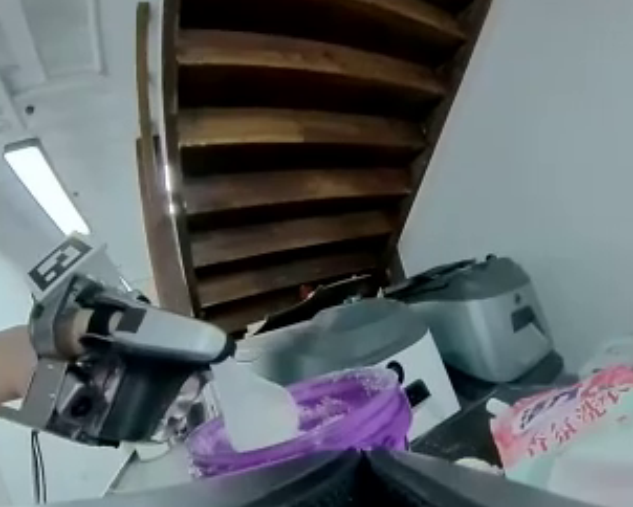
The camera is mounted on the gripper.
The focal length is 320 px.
I want to know how far the translucent scoop @ (248, 401) is from the camera.
[a] 4.9 centimetres
[b] 9.5 centimetres
[c] 18.5 centimetres
-> [c] 18.5 centimetres
Compare the depth of the point at (621, 206) and the point at (284, 271). Which is farther?
[a] the point at (621, 206)
[b] the point at (284, 271)
-> [b] the point at (284, 271)
If I drew a straight line from the point at (623, 426) to the translucent scoop @ (248, 401), how long would it be?
[a] 47.4 centimetres
[b] 27.0 centimetres
[c] 83.2 centimetres
[d] 146.0 centimetres
-> [b] 27.0 centimetres
Looking at this photo, what's the depth of the point at (395, 221)?
[a] 187.4 centimetres
[b] 97.0 centimetres
-> [a] 187.4 centimetres
